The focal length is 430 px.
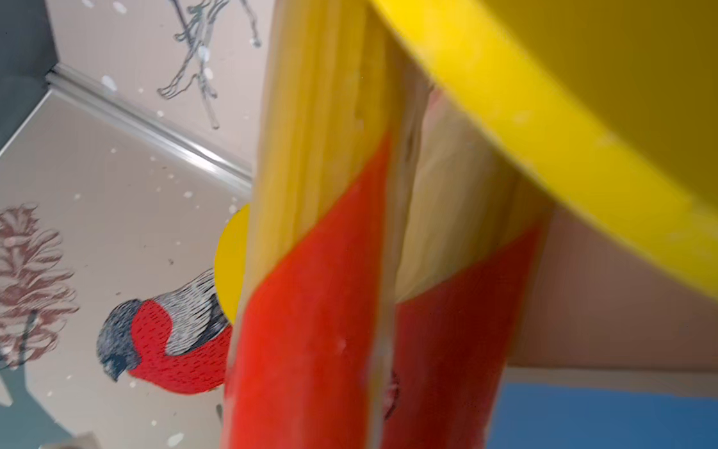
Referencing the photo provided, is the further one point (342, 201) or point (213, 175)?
point (213, 175)

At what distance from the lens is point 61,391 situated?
1.753 feet

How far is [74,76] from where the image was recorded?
2.279ft

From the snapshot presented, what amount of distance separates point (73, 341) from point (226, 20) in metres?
0.475

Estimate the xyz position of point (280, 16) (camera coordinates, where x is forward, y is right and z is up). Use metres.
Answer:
(0.074, -0.014, 0.032)

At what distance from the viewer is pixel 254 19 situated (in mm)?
547

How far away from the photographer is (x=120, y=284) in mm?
622

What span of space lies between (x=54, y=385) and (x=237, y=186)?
1.360 ft

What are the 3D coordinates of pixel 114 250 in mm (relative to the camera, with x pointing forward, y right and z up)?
(637, -395, -39)

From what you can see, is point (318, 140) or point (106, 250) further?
point (106, 250)

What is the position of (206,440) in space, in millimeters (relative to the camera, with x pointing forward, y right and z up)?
(588, -225, -300)

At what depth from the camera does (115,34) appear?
614 millimetres

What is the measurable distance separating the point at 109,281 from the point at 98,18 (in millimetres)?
368

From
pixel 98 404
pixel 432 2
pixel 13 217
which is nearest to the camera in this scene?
pixel 432 2

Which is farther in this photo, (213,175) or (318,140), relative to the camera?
(213,175)

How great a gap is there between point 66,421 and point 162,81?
0.498 m

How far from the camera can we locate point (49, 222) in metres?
0.614

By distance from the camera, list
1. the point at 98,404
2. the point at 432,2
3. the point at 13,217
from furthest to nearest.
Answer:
the point at 13,217 → the point at 98,404 → the point at 432,2

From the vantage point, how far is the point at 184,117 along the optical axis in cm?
70.2

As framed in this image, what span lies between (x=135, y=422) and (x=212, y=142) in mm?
439

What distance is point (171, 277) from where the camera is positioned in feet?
2.160

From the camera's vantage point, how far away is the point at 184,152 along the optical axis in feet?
2.403

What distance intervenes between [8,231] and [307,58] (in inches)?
29.24
